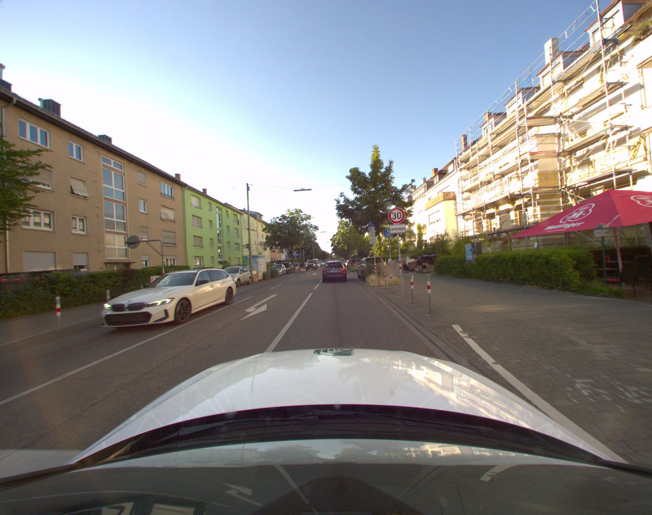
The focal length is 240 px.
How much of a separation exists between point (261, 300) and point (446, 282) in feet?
29.1

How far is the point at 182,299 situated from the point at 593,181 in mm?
19631

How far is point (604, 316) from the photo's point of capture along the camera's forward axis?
4.75m

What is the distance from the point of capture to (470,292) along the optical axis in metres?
8.69

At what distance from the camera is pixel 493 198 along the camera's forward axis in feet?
57.8

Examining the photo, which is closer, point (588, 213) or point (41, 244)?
point (588, 213)

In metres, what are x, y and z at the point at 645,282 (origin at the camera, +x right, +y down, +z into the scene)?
(11.30, 0.92, 8.77)

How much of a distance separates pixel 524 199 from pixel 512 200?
8.86 ft

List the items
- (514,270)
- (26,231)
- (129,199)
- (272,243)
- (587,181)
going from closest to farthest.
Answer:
(514,270) → (587,181) → (26,231) → (129,199) → (272,243)

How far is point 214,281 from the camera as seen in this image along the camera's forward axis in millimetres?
8337

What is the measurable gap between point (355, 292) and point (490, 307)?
214 inches

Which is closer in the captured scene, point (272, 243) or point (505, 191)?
point (505, 191)

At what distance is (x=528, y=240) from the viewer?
47.2 feet

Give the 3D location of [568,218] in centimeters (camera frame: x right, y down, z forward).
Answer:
(807, -127, 829)

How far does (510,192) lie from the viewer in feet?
52.1

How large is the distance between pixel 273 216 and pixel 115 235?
24.0 metres

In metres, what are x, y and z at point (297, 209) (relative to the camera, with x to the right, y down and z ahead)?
(-5.57, -7.70, 41.16)

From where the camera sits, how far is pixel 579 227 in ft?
24.2

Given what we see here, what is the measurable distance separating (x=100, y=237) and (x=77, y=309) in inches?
507

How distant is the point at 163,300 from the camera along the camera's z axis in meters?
6.42

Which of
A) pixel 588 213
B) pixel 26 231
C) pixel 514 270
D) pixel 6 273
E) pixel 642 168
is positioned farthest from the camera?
pixel 26 231

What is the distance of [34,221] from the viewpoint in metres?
15.6

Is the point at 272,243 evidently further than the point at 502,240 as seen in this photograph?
Yes
